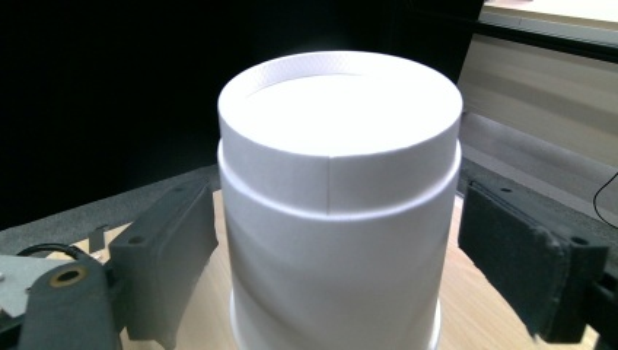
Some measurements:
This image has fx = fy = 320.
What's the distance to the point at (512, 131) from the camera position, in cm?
150.5 centimeters.
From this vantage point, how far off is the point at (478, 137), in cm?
165.3 centimeters.
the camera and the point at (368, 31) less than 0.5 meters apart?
No.
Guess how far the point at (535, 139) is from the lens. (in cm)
142.9 centimeters.
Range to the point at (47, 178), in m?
1.051 meters.
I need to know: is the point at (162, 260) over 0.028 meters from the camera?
Yes.
